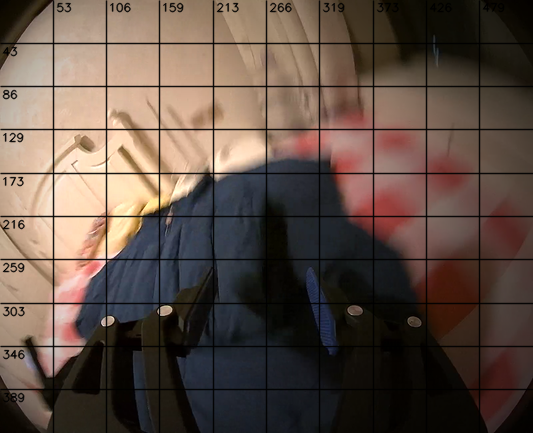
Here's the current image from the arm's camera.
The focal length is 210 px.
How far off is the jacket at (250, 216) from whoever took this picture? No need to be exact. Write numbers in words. Twenty centimetres.
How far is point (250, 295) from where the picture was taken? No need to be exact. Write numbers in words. Fifteen centimetres.
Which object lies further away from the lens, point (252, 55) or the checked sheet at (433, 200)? Point (252, 55).
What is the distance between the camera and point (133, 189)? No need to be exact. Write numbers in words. Ninety-two centimetres.
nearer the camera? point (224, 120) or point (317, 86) Point (317, 86).
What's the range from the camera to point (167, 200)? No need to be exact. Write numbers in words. Ninety-one centimetres.
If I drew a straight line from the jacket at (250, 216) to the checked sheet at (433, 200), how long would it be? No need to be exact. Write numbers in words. Twenty centimetres.
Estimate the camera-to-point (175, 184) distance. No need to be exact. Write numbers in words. Ninety-seven centimetres.
